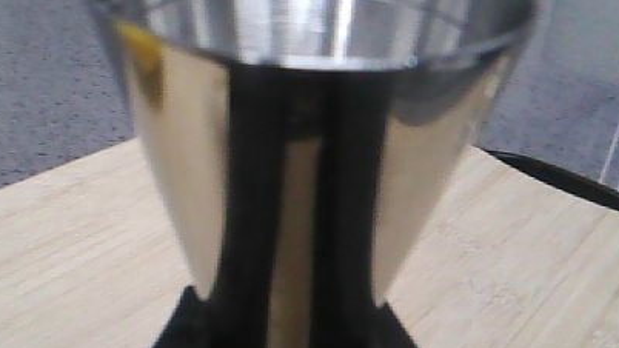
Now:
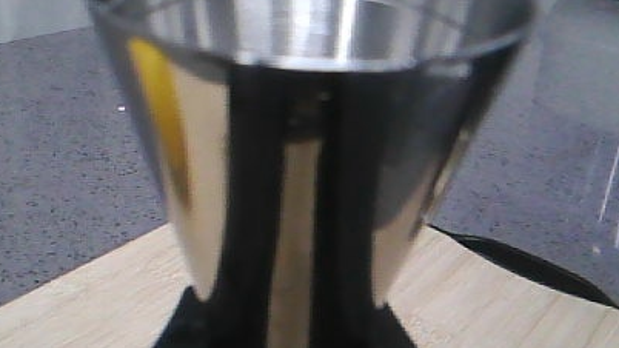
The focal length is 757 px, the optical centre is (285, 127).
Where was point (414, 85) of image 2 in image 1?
on the gripper
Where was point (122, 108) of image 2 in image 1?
hidden
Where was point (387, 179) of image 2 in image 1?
moved
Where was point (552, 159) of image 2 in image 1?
[582, 88]
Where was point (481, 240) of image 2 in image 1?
[514, 157]
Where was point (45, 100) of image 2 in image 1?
[35, 8]
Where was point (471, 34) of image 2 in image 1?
moved
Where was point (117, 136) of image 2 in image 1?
hidden
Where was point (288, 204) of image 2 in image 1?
moved
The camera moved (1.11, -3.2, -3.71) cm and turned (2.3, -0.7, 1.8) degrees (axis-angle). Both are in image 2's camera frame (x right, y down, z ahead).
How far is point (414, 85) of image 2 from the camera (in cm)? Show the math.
Same point in image 1: it moves with the camera, so can't triangulate
Depth ≈ 6.8 cm
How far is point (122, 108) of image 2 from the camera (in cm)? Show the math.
Same point in image 1: hidden, so can't triangulate
Depth ≈ 51.8 cm
